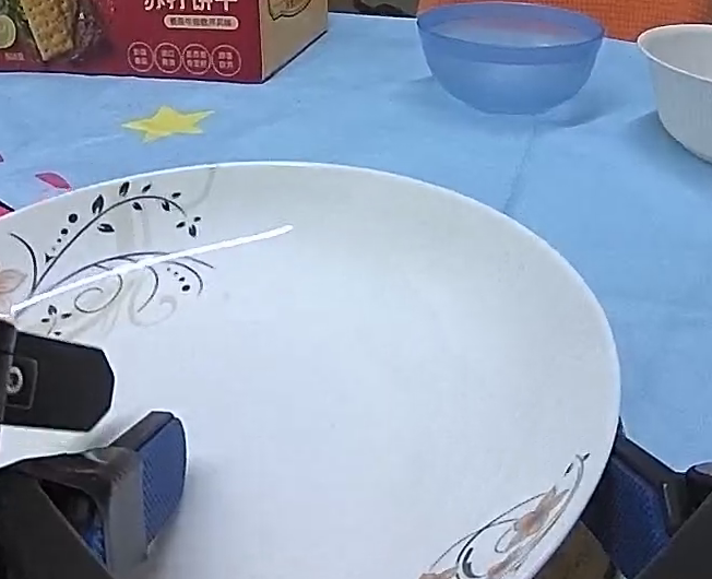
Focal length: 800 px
In the real scene, the spot at (11, 488) and the spot at (484, 330) are separated by 4 inches, point to point.
Of the spot at (484, 330) and the spot at (127, 73), the one nearer the lens is the spot at (484, 330).
The camera sees the spot at (38, 16) at a depth of 19 inches.
The segment joining the spot at (511, 354) and the spot at (295, 146) has a length of 10 inches.
